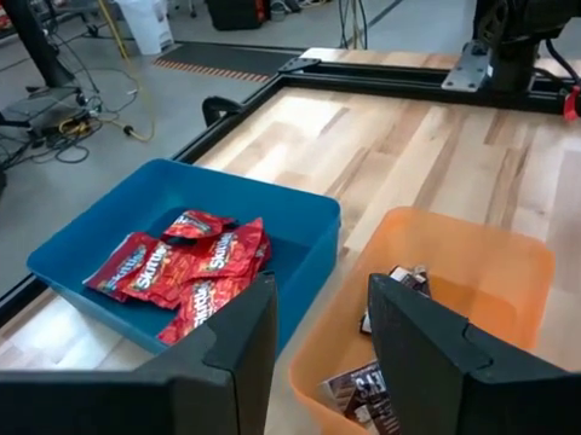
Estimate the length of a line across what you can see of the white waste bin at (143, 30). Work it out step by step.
Actual span ≈ 36.2 cm
Edge pixels: (130, 28), (167, 21)
Span in pixels = √((167 − 130)² + (28 − 21)²) = 38 px
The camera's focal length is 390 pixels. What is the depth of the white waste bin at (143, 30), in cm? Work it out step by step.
Depth = focal length × actual span ÷ span in pixels = 390 × 36.2 ÷ 38 = 371.5 cm
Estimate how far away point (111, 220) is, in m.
0.439
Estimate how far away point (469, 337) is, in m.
0.068
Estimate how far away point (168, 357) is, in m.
0.062
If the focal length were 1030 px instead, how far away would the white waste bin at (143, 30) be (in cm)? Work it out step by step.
Depth = focal length × actual span ÷ span in pixels = 1030 × 36.2 ÷ 38 = 981.2 cm
